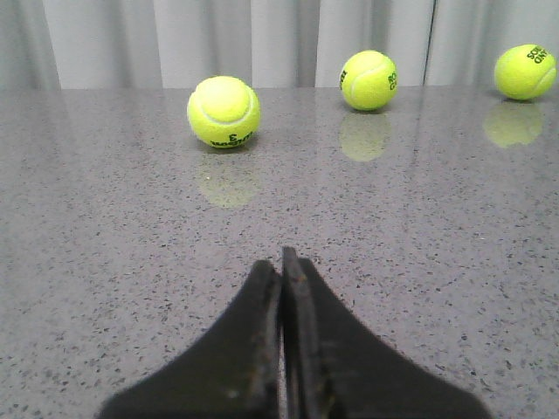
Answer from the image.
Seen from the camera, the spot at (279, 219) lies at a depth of 11.3 inches.
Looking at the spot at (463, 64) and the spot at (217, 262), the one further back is the spot at (463, 64).
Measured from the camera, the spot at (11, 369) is 7.1 inches away.
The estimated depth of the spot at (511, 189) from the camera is 12.6 inches.
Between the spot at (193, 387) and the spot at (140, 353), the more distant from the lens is the spot at (140, 353).
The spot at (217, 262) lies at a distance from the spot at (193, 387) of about 7.3 inches.
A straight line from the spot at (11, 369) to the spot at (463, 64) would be 24.9 inches long.
